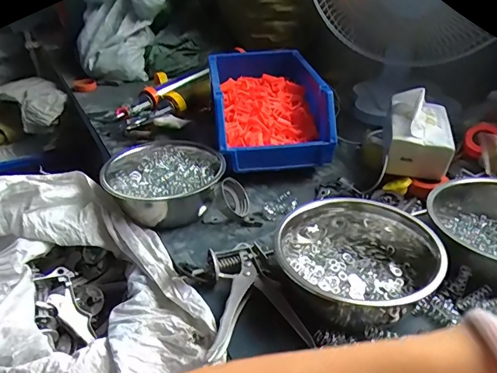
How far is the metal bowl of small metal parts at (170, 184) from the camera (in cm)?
64.6
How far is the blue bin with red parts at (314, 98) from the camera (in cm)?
77.9
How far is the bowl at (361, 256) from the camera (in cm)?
48.3
